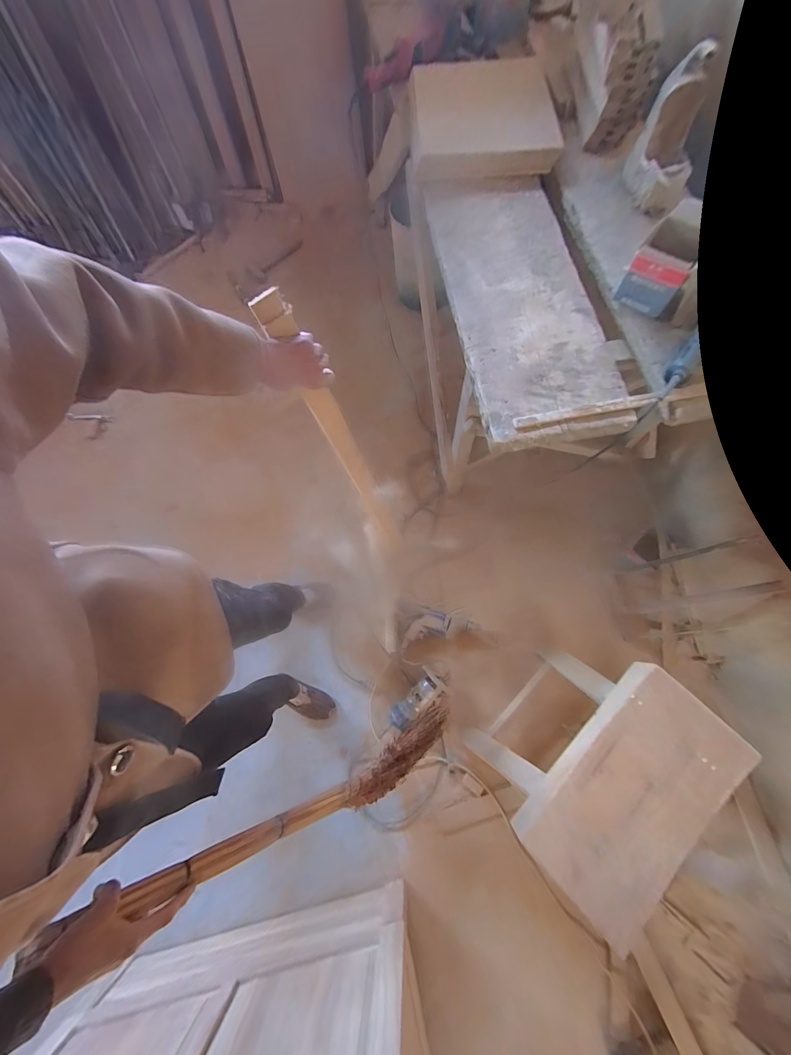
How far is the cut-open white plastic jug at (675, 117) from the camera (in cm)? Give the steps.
Opposite edges: (709, 38), (647, 215)
Physical size ≈ 42.2 cm
Size in the image = √((709 - 647)² + (215 - 38)²) = 188 px
Focal length ≈ 340 px
Distance = focal length · physical size / size in the image = 340 · 42.2 / 188 = 76.3 cm
